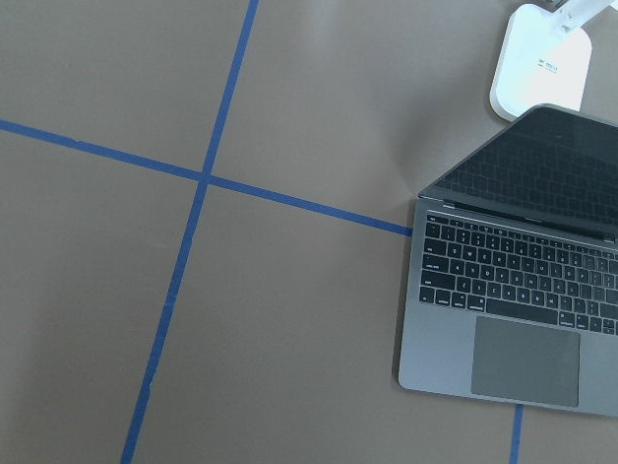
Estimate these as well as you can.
In this image, the depth of the spot at pixel column 64, row 192 is roughly 462 mm.
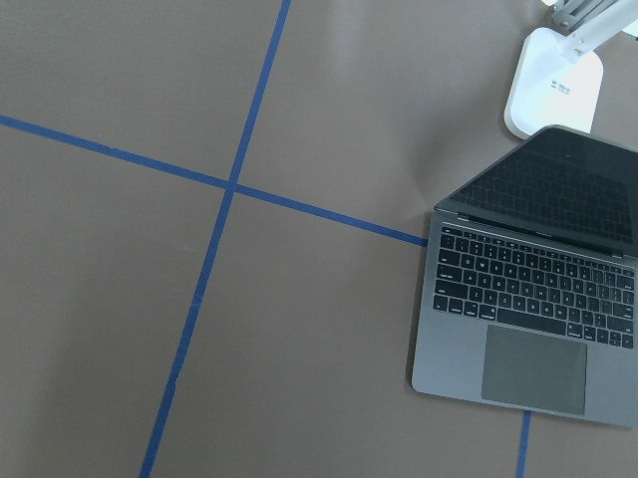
In this image, the depth of the spot at pixel column 438, row 459 is roughly 513 mm.
